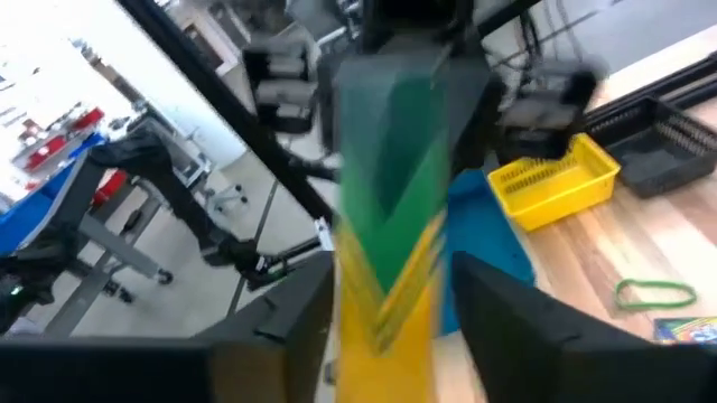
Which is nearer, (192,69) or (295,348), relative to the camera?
(295,348)

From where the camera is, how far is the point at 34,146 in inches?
166.00

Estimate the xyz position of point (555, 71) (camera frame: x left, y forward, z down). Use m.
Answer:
(-0.101, 0.185, -0.068)

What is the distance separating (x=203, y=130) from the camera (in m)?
3.66

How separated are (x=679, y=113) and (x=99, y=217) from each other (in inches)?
159.61

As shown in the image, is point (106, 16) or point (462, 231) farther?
point (106, 16)

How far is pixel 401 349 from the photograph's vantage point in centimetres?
9.8

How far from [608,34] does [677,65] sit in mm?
2017

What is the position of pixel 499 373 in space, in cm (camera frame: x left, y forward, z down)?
(-3.0, 7.7, 3.6)

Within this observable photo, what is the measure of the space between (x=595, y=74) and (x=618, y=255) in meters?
0.38

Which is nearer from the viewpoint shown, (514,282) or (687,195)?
(514,282)

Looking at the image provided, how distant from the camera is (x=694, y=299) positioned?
382 mm

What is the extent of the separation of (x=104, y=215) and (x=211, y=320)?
5.978ft

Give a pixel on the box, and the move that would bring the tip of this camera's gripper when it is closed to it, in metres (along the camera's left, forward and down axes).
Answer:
[391,224], offset (0.002, -0.014, -0.013)

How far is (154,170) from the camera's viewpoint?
678 millimetres

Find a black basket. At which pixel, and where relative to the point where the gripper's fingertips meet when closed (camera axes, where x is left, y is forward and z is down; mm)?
(661,141), offset (-440, 425, -111)

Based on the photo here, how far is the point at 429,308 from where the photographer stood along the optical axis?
0.317 feet

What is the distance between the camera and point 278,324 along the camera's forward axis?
0.208 feet

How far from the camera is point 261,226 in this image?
119.59 inches
